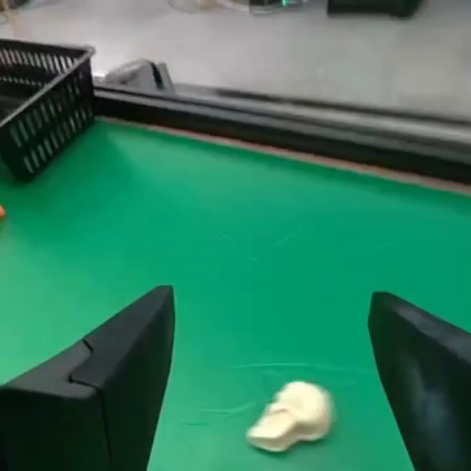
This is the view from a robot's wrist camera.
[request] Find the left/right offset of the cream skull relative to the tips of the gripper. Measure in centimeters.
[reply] 1.3 cm to the right.
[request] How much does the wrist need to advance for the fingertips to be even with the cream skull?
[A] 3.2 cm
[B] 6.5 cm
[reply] A
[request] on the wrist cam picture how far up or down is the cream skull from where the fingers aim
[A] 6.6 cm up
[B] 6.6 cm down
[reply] B
